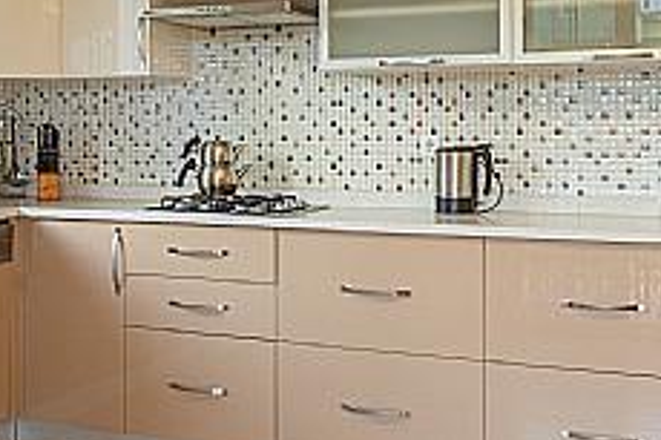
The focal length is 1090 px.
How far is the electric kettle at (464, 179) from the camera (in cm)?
372.9
